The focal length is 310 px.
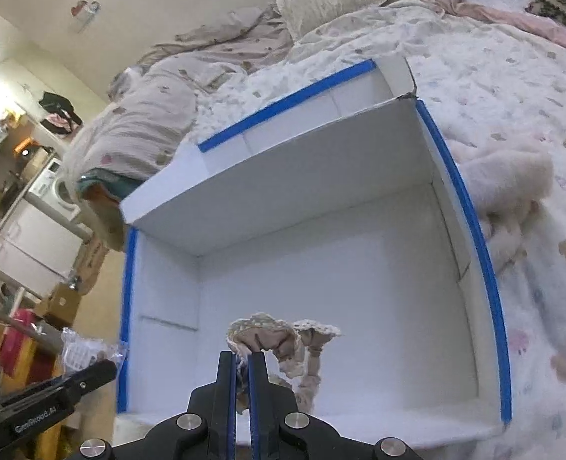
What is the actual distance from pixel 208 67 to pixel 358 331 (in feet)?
3.643

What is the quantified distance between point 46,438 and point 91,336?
72.7 centimetres

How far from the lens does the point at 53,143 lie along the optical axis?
243.4 centimetres

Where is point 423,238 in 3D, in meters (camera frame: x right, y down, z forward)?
(0.139, 0.003, 0.282)

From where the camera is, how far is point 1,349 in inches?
47.49

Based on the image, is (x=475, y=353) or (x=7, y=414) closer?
(x=7, y=414)

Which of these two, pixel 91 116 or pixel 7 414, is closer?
pixel 7 414

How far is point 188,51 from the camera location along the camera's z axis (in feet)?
4.274

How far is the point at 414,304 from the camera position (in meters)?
0.262

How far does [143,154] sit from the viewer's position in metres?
0.637

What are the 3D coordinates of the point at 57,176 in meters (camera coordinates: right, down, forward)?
(-2.157, -0.630, 2.409)

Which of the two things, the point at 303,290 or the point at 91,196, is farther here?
the point at 91,196

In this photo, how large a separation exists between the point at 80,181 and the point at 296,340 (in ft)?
2.065

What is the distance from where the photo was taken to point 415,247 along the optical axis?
0.283 m

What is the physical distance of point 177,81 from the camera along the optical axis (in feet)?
3.243

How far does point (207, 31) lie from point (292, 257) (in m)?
1.412

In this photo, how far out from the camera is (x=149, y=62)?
1.320 m

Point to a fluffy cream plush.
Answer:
[509, 187]

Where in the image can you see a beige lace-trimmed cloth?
(284, 337)
